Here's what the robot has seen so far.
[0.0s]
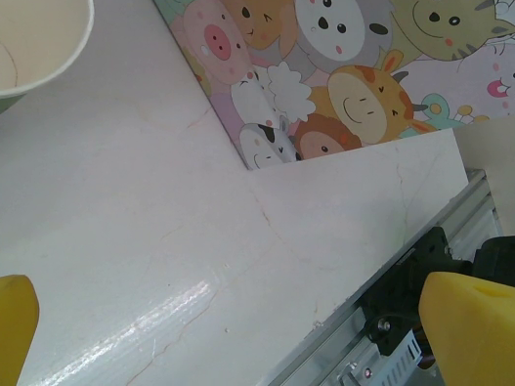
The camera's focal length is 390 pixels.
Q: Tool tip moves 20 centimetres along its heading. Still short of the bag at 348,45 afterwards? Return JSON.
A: {"value": false}
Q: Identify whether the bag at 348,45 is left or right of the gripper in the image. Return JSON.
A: {"value": "right"}
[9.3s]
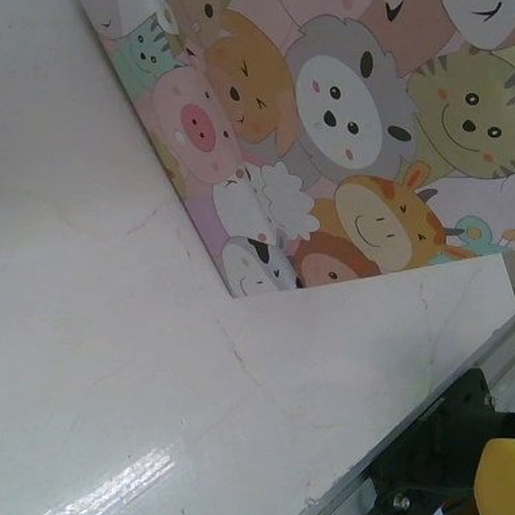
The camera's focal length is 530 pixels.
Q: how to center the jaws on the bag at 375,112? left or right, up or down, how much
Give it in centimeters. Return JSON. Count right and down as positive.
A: {"right_cm": 7.1, "down_cm": -3.6}
